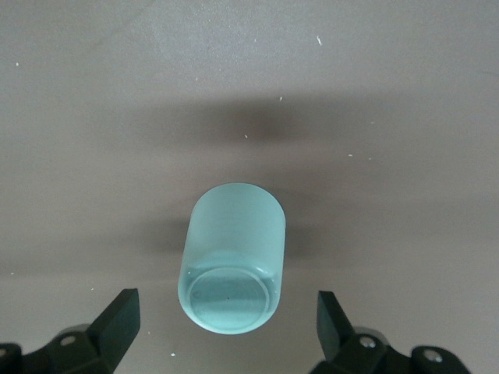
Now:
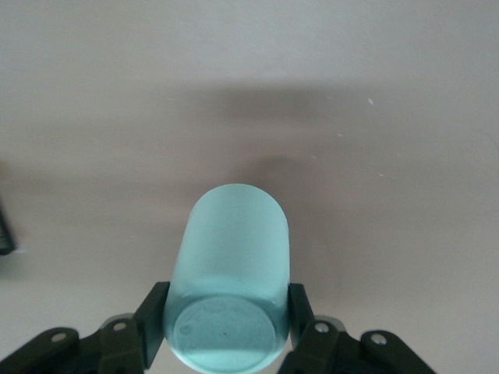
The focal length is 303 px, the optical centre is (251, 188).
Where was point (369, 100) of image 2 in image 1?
[316, 41]
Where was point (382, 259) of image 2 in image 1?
[367, 280]
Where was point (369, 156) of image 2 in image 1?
[327, 129]
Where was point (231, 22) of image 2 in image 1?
out of view
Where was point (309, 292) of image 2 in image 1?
[272, 333]
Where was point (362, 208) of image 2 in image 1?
[328, 209]
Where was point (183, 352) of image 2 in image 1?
moved
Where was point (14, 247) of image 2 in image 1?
out of view
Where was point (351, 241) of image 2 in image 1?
[319, 258]
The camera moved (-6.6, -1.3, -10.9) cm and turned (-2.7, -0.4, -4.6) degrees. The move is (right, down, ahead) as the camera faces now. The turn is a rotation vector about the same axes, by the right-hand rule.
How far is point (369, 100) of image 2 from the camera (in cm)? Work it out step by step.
Same point in image 1: (316, 41)
Lens distortion: small
Corrected for the turn = (316, 41) rotated by (2.7, 0.4, 4.6) degrees = (332, 29)
Parallax in y = 29 - 100 = -71 px
Pixels from centre = 29 - 188 = -159 px
Depth = (focal length · move down - pixels from centre · move ahead) / parallax = (303 · (-1.3) - (-159) · (-10.9)) / (-71) = (-393.9 - 1733.1) / (-71) = -2127 / (-71) = 30.0 cm
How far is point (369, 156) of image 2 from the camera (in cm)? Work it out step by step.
Same point in image 1: (327, 129)
Lens distortion: small
Corrected for the turn = (327, 129) rotated by (2.7, 0.4, 4.6) degrees = (335, 120)
Parallax in y = 120 - 156 = -36 px
Pixels from centre = 120 - 188 = -68 px
Depth = (focal length · move down - pixels from centre · move ahead) / parallax = (303 · (-1.3) - (-68) · (-10.9)) / (-36) = (-393.9 - 741.2) / (-36) = -1135.1 / (-36) = 31.5 cm
